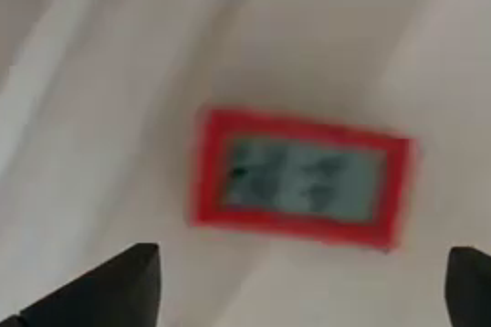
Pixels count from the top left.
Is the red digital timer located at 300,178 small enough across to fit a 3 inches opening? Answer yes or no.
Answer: Yes
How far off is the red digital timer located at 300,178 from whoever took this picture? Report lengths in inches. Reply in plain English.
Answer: The red digital timer located at 300,178 is at a depth of 6.7 inches.
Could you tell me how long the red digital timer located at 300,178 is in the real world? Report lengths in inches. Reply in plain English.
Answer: In real life, the red digital timer located at 300,178 is about 2.4 inches long.
